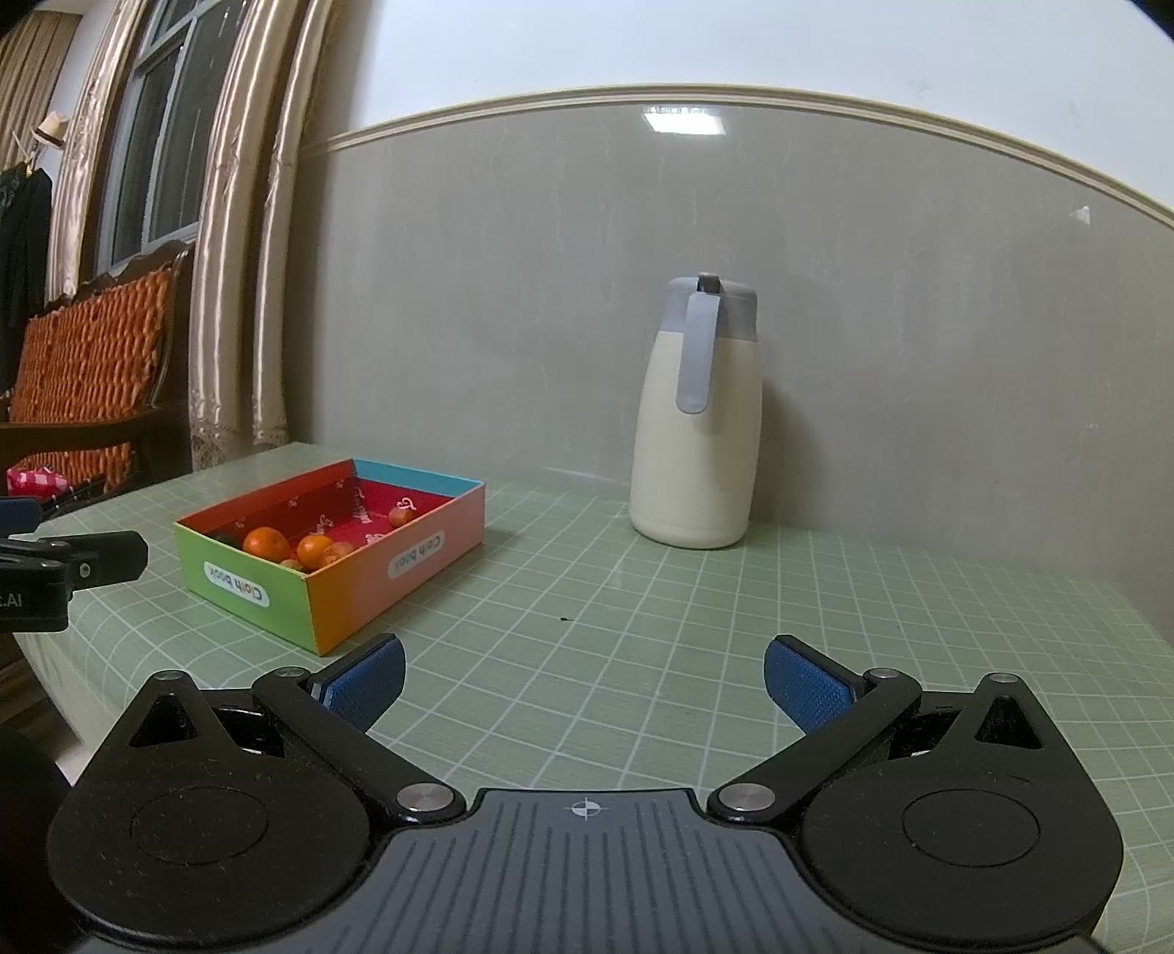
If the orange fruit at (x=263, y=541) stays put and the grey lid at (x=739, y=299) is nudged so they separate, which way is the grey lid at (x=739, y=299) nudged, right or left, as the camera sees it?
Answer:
Right
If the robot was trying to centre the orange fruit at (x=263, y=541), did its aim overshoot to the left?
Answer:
No
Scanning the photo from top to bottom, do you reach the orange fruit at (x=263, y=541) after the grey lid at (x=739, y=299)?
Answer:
Yes
